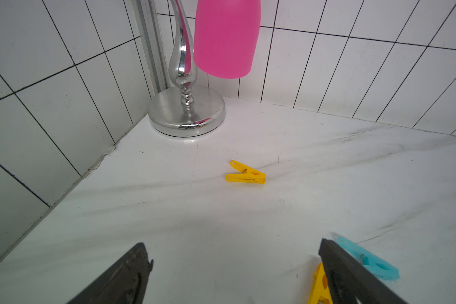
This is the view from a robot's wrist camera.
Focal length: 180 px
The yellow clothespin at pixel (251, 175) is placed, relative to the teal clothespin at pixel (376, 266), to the left in this shot.
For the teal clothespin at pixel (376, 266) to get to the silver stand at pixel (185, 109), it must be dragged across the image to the left.
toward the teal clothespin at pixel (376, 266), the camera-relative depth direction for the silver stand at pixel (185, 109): closer
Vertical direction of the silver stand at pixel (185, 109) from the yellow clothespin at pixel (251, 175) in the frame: up
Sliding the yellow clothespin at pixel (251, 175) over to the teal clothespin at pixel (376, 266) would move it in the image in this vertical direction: down.
